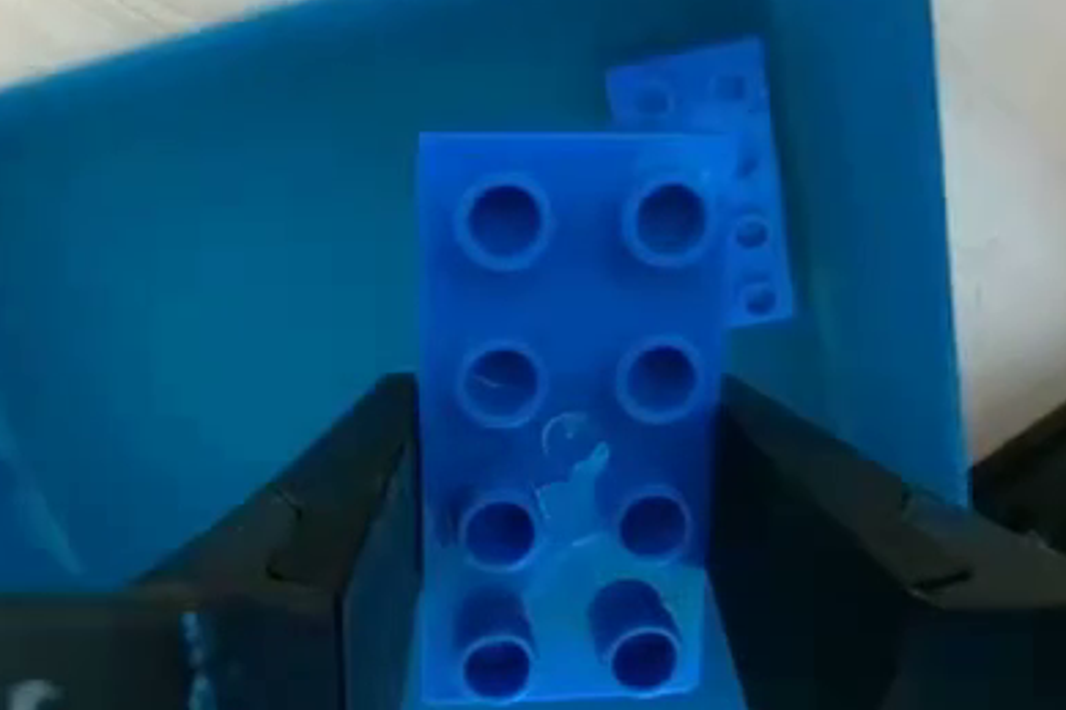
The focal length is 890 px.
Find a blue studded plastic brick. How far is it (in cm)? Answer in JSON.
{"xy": [576, 275], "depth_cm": 8.8}
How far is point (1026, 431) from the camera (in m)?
0.23
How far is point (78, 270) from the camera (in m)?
0.25
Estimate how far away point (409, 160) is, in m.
0.22
